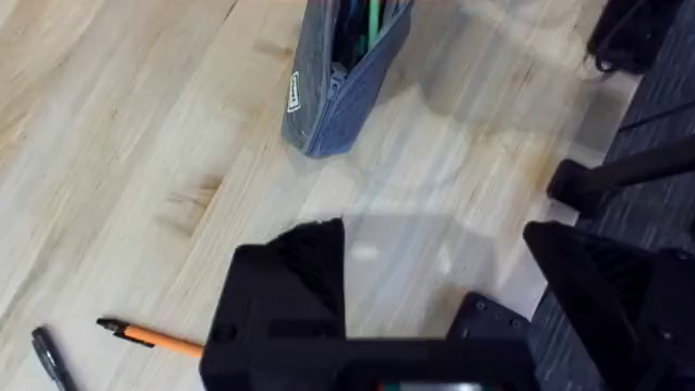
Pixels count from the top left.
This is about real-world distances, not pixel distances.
A straight line from pixel (596, 75) to pixel (38, 154) would be 625 millimeters long.
The distance between the lens and pixel (240, 188) is 431 millimeters.
The estimated depth of pixel (167, 82) from the camera is 447 millimeters.
The Euclidean distance from pixel (167, 82) to pixel (560, 146) measures 441 millimeters.
In this image, the depth of pixel (407, 306) is roughly 414 millimeters.
